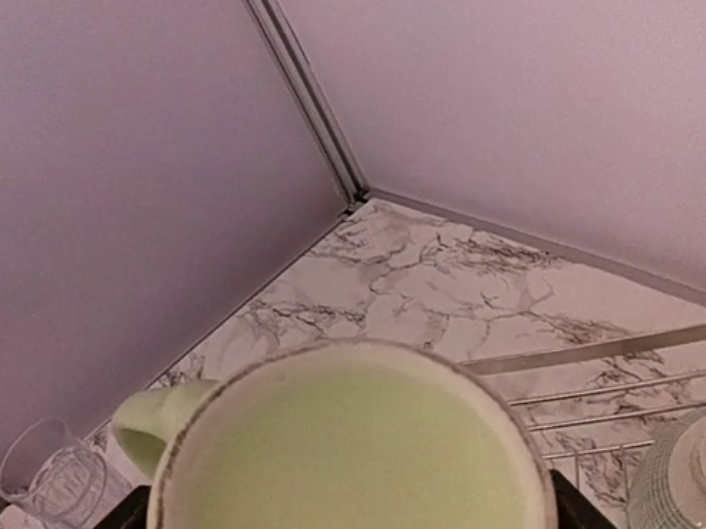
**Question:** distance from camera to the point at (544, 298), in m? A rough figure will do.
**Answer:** 0.42 metres

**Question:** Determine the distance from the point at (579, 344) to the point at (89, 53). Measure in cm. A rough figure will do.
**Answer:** 58 centimetres

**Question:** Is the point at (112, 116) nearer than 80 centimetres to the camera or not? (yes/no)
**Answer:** Yes

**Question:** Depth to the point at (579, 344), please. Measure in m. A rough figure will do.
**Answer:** 0.37 metres

